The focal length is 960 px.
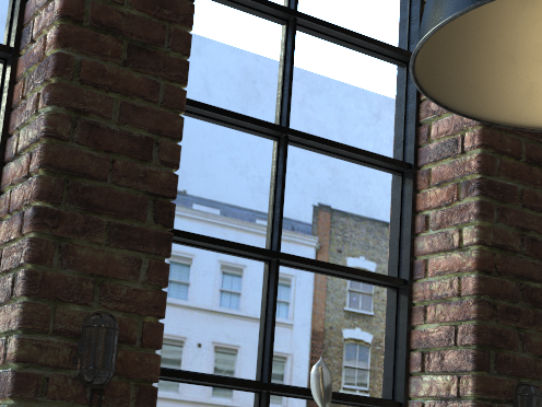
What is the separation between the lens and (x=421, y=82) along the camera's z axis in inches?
57.2

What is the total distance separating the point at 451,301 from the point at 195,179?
0.77 metres

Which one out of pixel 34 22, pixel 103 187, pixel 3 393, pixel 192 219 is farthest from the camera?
pixel 192 219

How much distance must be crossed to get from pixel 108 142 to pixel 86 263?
26cm

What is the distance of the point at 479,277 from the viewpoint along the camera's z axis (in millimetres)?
2554

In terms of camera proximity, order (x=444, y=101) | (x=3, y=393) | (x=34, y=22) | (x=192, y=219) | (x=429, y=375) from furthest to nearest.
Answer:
(x=429, y=375), (x=192, y=219), (x=34, y=22), (x=3, y=393), (x=444, y=101)

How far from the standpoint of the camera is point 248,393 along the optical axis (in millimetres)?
2429

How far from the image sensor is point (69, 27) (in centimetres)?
200

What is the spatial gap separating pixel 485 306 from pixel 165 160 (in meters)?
0.98

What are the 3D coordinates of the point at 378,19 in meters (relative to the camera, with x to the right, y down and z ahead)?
(0.31, -0.54, 2.92)

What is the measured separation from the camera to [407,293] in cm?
274

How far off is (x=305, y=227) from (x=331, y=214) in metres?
0.10

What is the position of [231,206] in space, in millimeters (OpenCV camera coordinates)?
(-105, 8, 2504)

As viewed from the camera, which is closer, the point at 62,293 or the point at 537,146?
the point at 62,293

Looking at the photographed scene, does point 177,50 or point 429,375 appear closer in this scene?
point 177,50

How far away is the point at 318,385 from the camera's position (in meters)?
2.28

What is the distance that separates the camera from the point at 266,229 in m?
2.55

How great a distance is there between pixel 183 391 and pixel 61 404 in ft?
1.69

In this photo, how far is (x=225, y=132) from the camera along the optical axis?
254 cm

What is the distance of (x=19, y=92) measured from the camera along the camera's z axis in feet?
6.99

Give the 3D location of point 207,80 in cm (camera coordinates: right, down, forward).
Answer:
(-17, -32, 253)

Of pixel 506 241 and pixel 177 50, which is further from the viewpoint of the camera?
pixel 506 241

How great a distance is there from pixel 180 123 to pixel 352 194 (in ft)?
2.53
